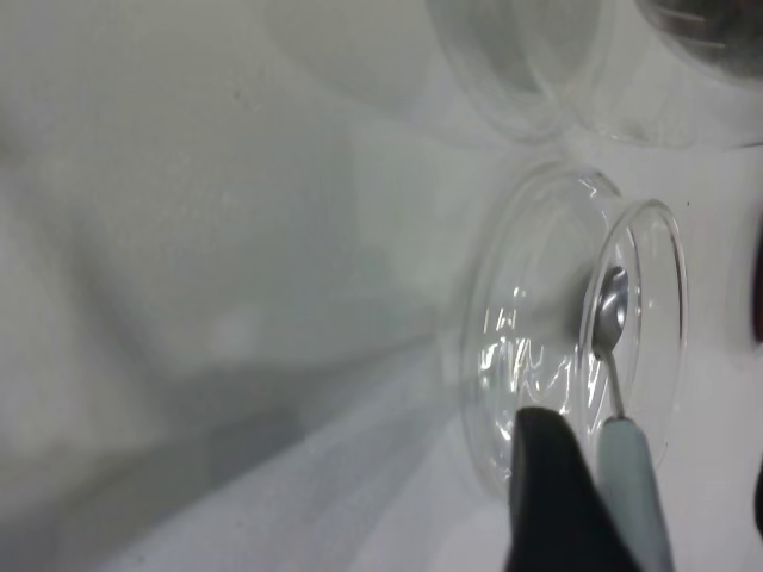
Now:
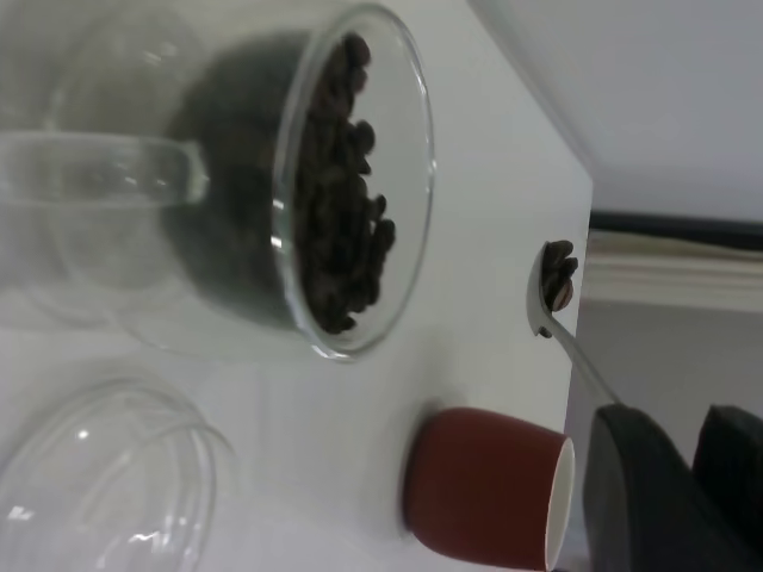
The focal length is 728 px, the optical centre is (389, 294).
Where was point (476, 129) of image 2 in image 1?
out of view
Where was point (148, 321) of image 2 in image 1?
[560, 125]
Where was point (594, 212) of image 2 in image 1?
out of view
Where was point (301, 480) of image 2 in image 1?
[679, 298]
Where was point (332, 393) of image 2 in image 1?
[696, 198]
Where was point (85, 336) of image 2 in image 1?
[517, 148]
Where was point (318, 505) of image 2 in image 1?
[693, 323]
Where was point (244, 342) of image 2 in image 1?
[631, 143]
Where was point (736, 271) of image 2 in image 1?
out of view
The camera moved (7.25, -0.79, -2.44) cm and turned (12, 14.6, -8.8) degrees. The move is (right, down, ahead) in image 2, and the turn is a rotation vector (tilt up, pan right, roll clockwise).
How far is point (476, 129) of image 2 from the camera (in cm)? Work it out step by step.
Match in image 1: out of view, so can't triangulate
Estimated depth ≈ 49.8 cm
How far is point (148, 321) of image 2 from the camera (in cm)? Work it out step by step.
Match in image 1: (560, 125)
Lens distortion: small
Without the rotation = (560, 125) rotated by (-12, -14.6, 8.8) degrees = (381, 296)
Parallax in x = 381 - 148 = 233 px
Pixels from centre = 381 - 389 = -8 px
Depth = (focal length × move right - pixels from centre × move ahead) / parallax = (728 × 7.25 - (-8) × (-2.44)) / 233 = (5278 - 19.52) / 233 = 5258.48 / 233 = 22.6 cm
